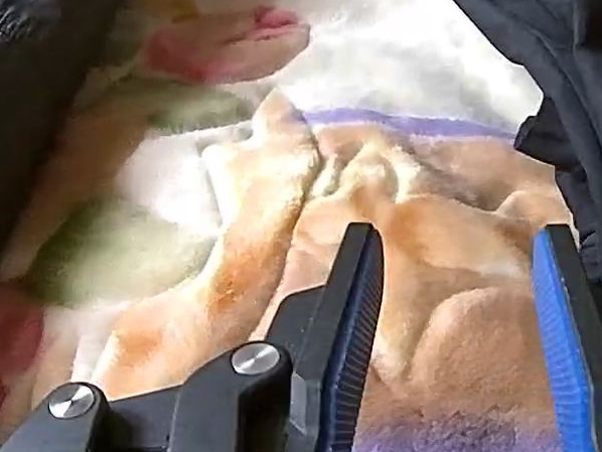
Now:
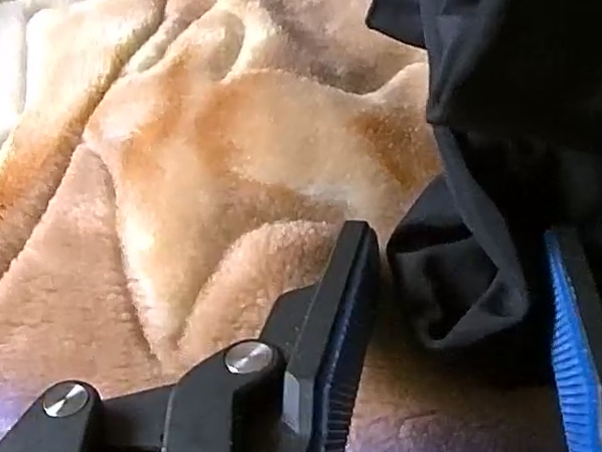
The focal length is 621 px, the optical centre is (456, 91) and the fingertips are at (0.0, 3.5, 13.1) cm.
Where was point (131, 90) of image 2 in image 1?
[325, 208]
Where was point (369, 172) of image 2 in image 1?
[517, 257]
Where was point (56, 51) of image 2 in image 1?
[243, 178]
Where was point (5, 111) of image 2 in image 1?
[203, 222]
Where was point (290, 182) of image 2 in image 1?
[467, 265]
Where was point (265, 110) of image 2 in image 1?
[436, 221]
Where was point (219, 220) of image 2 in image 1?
[424, 294]
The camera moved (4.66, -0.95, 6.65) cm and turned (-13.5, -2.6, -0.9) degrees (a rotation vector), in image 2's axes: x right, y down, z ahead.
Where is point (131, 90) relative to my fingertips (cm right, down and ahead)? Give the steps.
In image 1: (325, 208)
Lens distortion: too large to triangulate
Depth ≈ 13.9 cm
Right of the camera ≈ -8.1 cm
Down from the camera ≈ 0.0 cm
Offset = (right, down, depth) - fingertips = (-8.1, 0.0, 13.9) - (0.0, 3.5, 13.1) = (-8.1, -3.5, 0.8) cm
Between the fingers? no
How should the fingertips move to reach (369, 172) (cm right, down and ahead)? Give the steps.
In image 1: (517, 257)
Lens distortion: small
Corrected for the turn = (517, 257) rotated by (13.5, 2.6, 0.9) degrees = (542, 108)
Shift in x = 542 - 369 = 173 px
Pixels from centre = 542 - 456 = 86 px
Depth = (focal length * move right - pixels from centre * move ahead) / shift = (621 * 4.66 - 86 * 6.65) / 173 = (2893.86 - 571.9) / 173 = 2321.96 / 173 = 13.4 cm
Right of the camera = (x - centre x) * depth / focal length = (369 - 456) * 13.4 / 621 = -1.9 cm
Down from the camera = (y - centre y) * depth / focal length = (172 - 91) * 13.4 / 621 = 1.7 cm
Offset = (right, down, depth) - fingertips = (-1.9, 1.7, 13.4) - (0.0, 3.5, 13.1) = (-1.9, -1.8, 0.3) cm
Between the fingers? maybe
